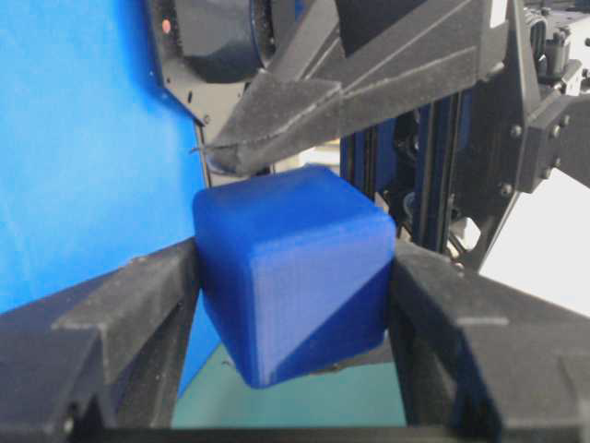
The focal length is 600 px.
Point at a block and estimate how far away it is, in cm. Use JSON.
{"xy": [285, 268], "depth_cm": 12.6}
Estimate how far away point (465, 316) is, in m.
0.096
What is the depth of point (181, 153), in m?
0.571
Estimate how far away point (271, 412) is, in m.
0.619
